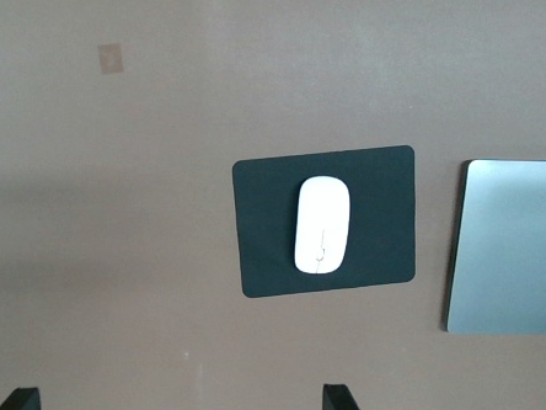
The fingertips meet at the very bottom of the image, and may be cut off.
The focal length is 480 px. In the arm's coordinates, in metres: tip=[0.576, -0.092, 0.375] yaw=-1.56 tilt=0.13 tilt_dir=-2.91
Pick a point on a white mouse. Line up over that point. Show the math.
White mouse: pixel (324, 202)
Going straight down, the gripper lands at: (194, 196)
Error right in the picture ≈ 0.143 m
Error up in the picture ≈ -0.008 m
Picture right, in the arm's axes = (cos(yaw), sin(yaw)) = (cos(-1.56), sin(-1.56)) = (0.011, -1.000)
Picture up, in the arm's axes = (-sin(yaw), cos(yaw)) = (1.000, 0.011)
Move = error right × picture right + error up × picture up = 0.143 × (0.011, -1.000) + (-0.008) × (1.000, 0.011) = (-0.006, -0.143) m
Goal = tip + move = (0.576, -0.092) + (-0.006, -0.143) = (0.570, -0.235) m
Length of the move = √((-0.006)² + (-0.143)²) = 0.143 m
Lined up already (within 0.02 m)? 0.143 ≥ 0.02, so no
